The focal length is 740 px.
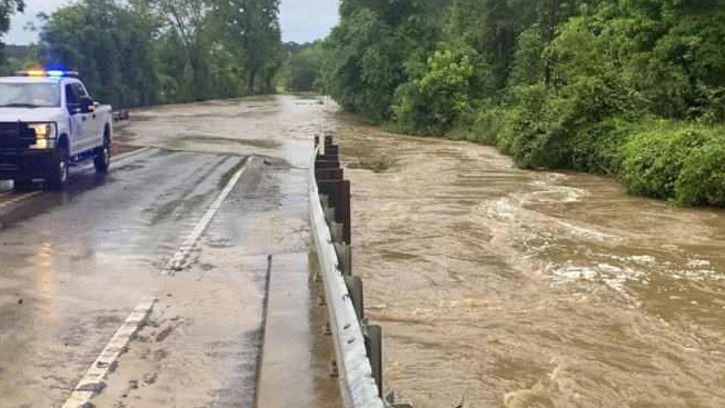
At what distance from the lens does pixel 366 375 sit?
2738 mm

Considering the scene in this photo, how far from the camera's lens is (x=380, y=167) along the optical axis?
21.9 metres

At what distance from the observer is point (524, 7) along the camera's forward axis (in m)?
46.0

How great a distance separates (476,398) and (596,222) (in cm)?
819

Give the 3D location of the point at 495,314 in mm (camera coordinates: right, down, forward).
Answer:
(1367, 1132, 7529)

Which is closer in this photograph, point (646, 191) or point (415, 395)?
point (415, 395)

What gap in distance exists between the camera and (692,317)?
7.53 metres

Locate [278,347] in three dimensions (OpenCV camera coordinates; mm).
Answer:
(-597, 1022, 5255)

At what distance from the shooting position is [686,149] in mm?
15494

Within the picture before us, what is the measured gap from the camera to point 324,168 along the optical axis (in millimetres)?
9746

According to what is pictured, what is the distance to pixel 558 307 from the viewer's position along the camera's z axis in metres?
7.78

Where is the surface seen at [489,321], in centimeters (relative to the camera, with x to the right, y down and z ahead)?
(127, 117, 728)

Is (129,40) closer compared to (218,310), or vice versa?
(218,310)

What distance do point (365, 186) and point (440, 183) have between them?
1.87m

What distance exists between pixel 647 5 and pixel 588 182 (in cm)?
1049

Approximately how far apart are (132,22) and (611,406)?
57376 mm

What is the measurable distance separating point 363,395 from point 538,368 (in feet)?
12.7

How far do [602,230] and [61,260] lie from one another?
328 inches

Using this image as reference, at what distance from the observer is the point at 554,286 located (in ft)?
28.3

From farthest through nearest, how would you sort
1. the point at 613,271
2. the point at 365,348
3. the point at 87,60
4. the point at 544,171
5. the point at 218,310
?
1. the point at 87,60
2. the point at 544,171
3. the point at 613,271
4. the point at 218,310
5. the point at 365,348

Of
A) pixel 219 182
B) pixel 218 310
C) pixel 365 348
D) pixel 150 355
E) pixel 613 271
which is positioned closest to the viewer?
pixel 365 348

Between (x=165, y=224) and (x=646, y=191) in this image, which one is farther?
(x=646, y=191)

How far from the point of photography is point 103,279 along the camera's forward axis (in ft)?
24.6
